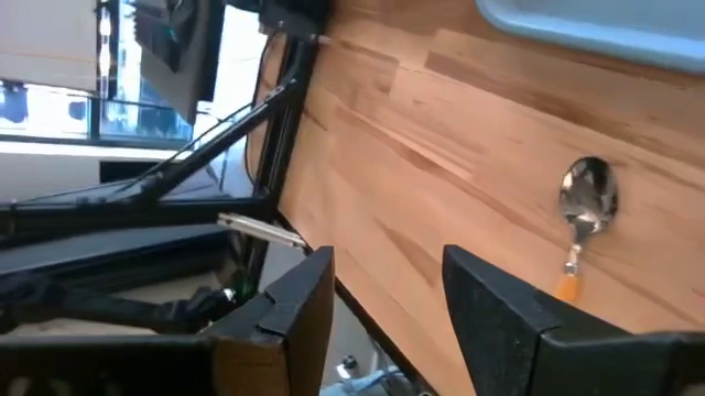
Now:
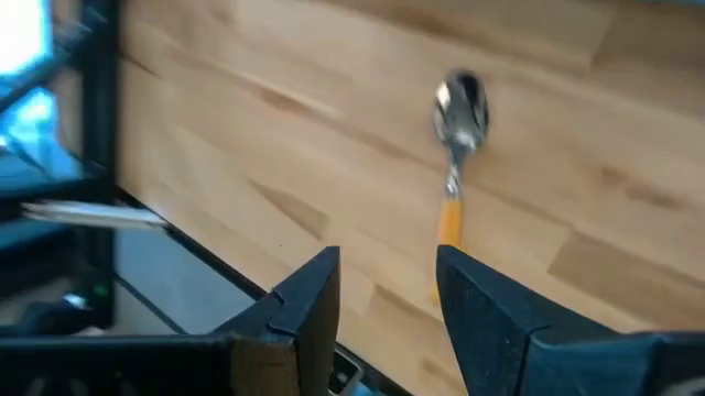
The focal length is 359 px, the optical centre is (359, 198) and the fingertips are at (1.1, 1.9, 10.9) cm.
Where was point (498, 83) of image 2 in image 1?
[632, 173]
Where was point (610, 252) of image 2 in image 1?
out of view
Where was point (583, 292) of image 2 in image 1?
out of view
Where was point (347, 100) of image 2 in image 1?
[478, 167]
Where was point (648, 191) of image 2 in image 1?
out of view
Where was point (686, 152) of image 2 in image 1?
out of view
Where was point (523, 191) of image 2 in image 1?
[650, 282]
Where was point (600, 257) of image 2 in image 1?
out of view
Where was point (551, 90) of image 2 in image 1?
[692, 188]
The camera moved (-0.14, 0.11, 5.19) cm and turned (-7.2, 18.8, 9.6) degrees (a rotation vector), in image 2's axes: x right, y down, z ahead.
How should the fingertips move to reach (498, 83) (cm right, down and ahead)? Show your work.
Same point in image 1: (632, 173)
Lens distortion: small
Corrected for the turn = (632, 173) rotated by (7.2, -18.8, -9.6) degrees = (473, 104)
Shift in x = 473 - 498 = -25 px
Pixels from centre = 473 - 359 = 114 px
Depth = (focal length * move right - pixels from centre * move ahead) / shift = (359 * (-0.14) - 114 * 5.19) / (-25) = (-50.26 - 591.66) / (-25) = -641.92 / (-25) = 25.7 cm
Right of the camera ~ 10.0 cm
Down from the camera ~ -8.4 cm
From the fingertips = (right, down, depth) - fingertips = (10.0, -8.4, 25.7) - (1.1, 1.9, 10.9) = (8.9, -10.3, 14.8) cm
Would closing now pinch that exact spot? no
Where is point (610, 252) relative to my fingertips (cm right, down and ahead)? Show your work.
Same point in image 1: out of view, so can't triangulate
Depth by eye ~ 24.9 cm
Right of the camera ~ 17.6 cm
Down from the camera ~ 3.8 cm
From the fingertips = (right, down, depth) - fingertips = (17.6, 3.8, 24.9) - (1.1, 1.9, 10.9) = (16.5, 1.9, 14.0) cm
Would closing now pinch that exact spot? no
